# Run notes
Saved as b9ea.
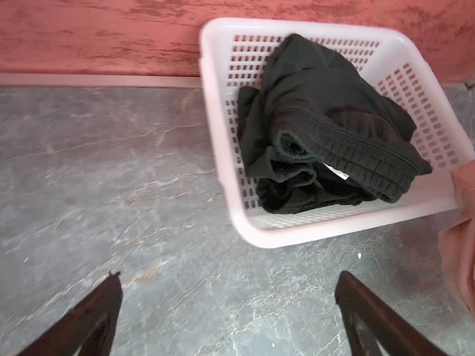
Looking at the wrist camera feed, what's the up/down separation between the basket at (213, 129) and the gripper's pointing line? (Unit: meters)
0.014 metres up
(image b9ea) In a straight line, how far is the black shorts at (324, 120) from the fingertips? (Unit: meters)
0.230 metres
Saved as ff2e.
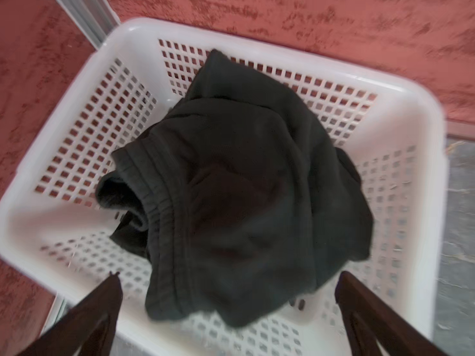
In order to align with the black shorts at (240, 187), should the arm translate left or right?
right
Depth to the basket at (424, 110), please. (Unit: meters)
0.189 metres
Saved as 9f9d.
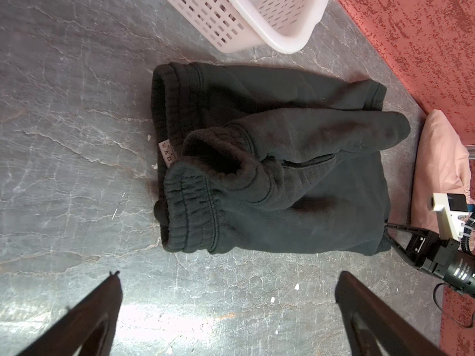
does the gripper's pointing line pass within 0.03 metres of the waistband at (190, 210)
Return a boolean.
false
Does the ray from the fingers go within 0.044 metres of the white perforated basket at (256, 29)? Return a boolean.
false
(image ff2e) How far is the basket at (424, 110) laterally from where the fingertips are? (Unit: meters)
0.172 metres to the right
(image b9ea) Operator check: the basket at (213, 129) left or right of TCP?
left
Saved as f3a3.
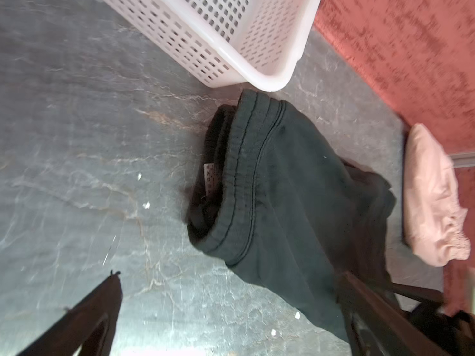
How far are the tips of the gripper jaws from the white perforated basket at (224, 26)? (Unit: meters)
0.308 metres
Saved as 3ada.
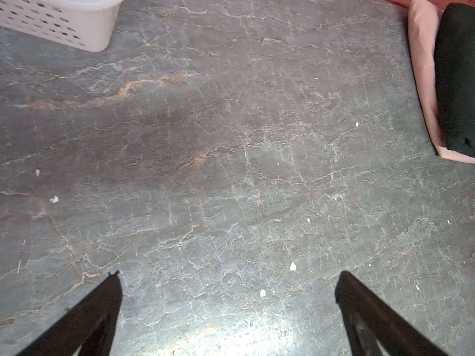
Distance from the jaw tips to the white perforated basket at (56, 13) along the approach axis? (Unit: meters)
0.148 metres
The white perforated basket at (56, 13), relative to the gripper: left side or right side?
left
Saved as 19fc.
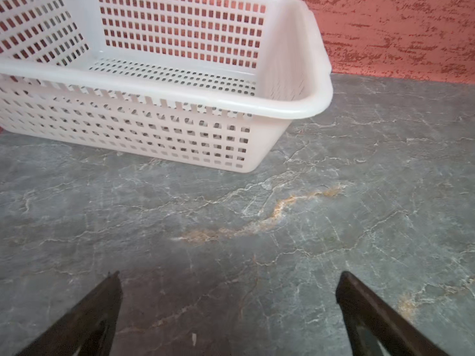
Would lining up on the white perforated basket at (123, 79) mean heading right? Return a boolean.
false
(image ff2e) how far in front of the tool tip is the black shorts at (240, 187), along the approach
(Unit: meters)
0.102 metres
